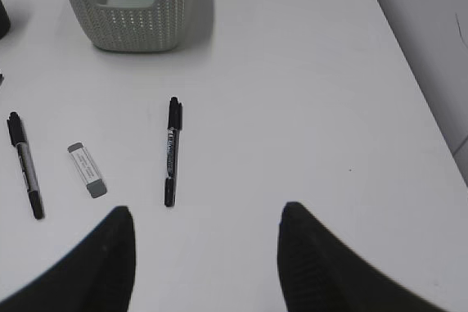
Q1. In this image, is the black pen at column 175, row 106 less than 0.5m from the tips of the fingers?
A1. Yes

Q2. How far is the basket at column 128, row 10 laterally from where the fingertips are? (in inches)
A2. Left by 3.3in

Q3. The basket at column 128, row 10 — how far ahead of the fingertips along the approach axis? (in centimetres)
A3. 37.8cm

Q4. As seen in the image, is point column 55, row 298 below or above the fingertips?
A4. Below

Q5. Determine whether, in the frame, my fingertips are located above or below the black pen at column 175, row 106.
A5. Below

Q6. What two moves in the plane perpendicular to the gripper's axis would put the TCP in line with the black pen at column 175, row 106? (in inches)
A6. Left by 1.2in, down by 2.6in

